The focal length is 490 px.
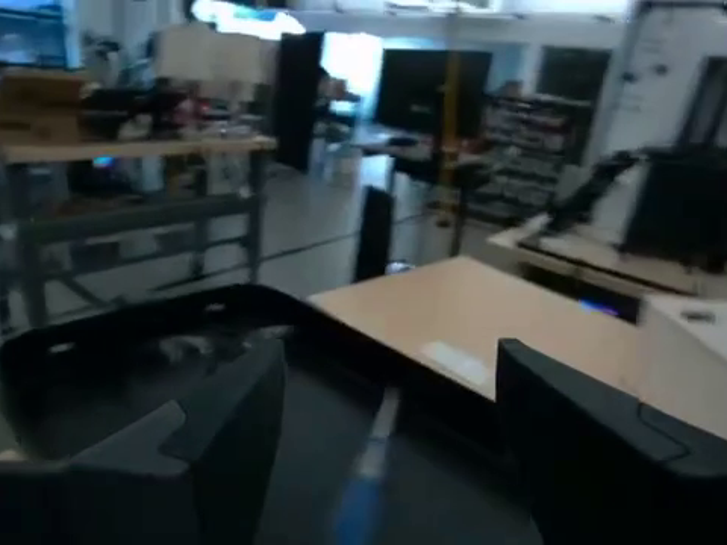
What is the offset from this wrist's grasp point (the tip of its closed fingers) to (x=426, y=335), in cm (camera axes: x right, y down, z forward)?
(15.4, 14.2, 115.4)

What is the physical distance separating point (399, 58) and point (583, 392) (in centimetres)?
271.3

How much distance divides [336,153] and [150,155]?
3449 millimetres

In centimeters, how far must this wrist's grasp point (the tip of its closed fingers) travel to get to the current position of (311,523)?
19.5

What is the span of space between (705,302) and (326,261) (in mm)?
2481

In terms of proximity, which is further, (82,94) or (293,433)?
(82,94)

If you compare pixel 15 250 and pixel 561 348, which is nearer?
pixel 561 348

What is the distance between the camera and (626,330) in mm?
1429

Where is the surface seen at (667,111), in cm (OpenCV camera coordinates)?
(271.0, -144.6, 447.1)

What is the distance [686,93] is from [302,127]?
3.515 meters

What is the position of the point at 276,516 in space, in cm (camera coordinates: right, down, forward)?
(-4.8, 13.3, 26.3)

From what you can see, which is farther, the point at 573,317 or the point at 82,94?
the point at 82,94

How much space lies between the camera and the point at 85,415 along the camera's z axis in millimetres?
306

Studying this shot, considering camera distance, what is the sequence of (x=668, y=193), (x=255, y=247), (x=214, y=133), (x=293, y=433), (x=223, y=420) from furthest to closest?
(x=255, y=247), (x=214, y=133), (x=668, y=193), (x=293, y=433), (x=223, y=420)

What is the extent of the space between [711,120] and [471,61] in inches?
130.71

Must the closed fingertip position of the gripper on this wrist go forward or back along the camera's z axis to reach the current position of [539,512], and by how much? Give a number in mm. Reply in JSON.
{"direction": "back", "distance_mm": 24}

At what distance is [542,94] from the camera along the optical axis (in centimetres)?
498.8

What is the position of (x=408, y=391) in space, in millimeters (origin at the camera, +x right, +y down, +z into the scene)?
(33, 90, 371)

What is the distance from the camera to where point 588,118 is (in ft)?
15.846

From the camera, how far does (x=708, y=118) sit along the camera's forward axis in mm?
4382

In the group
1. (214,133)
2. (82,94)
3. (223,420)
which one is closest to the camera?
(223,420)

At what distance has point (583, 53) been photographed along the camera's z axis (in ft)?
15.513

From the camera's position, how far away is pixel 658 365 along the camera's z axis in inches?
41.51

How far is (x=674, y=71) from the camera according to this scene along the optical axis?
4.386m

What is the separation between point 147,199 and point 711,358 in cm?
237.2

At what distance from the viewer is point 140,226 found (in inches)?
88.54

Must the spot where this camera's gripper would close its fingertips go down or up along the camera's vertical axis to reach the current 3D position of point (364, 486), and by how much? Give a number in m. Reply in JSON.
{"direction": "down", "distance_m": 0.106}
